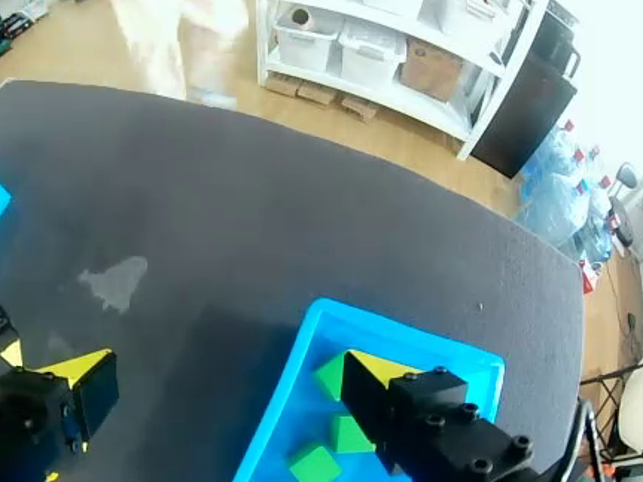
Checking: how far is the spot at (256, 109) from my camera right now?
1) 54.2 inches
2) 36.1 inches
1
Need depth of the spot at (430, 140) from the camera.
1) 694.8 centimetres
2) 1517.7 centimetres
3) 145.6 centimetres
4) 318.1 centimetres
3
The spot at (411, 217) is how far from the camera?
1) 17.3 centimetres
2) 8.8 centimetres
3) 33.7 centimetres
3
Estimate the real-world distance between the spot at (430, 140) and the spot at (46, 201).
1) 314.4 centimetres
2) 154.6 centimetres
2
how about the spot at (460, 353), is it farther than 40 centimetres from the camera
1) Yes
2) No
2
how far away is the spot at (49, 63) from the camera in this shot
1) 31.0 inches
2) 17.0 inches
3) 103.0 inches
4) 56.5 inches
4
